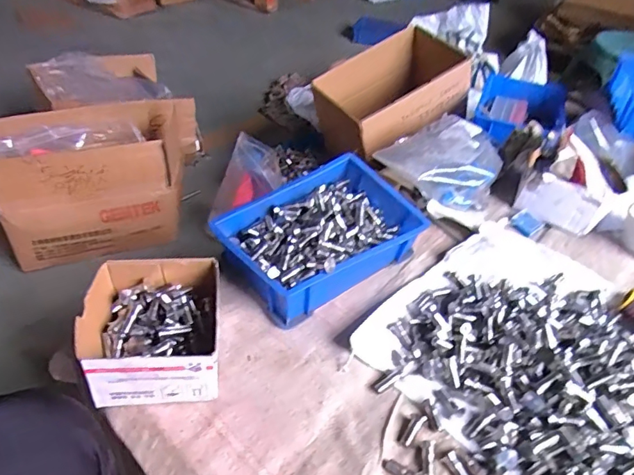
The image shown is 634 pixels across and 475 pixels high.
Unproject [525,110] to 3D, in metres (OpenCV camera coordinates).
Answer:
(0.483, -0.295, 1.124)

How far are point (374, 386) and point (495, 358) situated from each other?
0.150 metres

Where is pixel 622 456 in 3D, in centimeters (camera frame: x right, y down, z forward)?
(31.1, 22.3, 49.3)

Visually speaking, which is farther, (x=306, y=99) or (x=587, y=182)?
(x=306, y=99)

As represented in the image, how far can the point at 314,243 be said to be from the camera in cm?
63.6

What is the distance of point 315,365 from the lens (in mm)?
587

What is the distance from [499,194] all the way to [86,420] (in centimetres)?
80.2

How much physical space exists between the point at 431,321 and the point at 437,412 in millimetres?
125

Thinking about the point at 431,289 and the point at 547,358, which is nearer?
the point at 547,358

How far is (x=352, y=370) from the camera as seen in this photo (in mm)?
584

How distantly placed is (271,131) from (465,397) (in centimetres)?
137.6

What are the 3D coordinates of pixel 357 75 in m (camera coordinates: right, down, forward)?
(0.099, -0.402, 1.205)

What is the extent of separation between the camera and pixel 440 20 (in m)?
1.513

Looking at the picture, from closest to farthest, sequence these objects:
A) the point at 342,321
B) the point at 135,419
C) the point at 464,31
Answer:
the point at 135,419 < the point at 342,321 < the point at 464,31

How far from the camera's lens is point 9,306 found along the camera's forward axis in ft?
3.491

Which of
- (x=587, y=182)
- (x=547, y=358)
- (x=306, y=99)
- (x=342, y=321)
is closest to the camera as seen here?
(x=547, y=358)

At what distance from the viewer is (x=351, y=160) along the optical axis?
2.477ft

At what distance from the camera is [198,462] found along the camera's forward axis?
486 millimetres

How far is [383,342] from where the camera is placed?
0.616 meters

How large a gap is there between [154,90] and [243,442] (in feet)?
3.556

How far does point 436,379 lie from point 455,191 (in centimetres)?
35.5

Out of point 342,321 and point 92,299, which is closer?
point 92,299

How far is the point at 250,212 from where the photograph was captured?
68.9 centimetres
